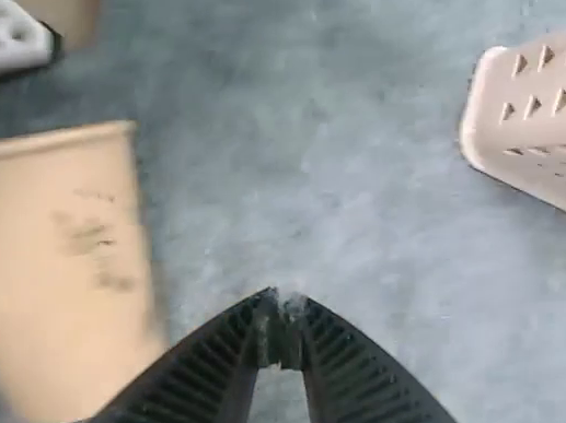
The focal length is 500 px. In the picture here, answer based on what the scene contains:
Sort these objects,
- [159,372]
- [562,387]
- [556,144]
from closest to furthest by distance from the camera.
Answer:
[159,372]
[556,144]
[562,387]

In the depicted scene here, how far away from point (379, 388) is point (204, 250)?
0.145 metres

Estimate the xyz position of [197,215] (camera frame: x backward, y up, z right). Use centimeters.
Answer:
(-22.7, -0.2, -3.9)

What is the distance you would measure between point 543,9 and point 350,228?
8.31 inches

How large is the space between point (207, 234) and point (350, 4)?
142 mm

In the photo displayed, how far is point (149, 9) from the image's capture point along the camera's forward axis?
0.218 m

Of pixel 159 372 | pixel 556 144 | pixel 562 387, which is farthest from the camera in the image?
pixel 562 387

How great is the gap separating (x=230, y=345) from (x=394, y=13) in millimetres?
226

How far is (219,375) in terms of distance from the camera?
100 mm

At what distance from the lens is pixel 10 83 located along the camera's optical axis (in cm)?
19.9

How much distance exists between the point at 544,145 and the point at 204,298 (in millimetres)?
177

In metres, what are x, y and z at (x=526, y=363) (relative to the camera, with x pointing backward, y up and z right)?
(-0.305, -0.096, 0.153)

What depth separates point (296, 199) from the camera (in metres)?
0.247

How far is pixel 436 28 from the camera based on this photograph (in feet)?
0.944

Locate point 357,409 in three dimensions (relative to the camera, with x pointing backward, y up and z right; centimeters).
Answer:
(-9.0, -3.6, 1.4)

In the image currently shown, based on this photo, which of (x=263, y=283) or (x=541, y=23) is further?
(x=541, y=23)

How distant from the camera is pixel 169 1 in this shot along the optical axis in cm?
22.1

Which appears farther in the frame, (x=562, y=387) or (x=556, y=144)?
(x=562, y=387)

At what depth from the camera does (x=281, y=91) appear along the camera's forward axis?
24.3 centimetres

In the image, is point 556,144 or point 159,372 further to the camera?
point 556,144

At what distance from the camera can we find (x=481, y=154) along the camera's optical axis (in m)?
0.286

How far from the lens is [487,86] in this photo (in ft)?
0.934
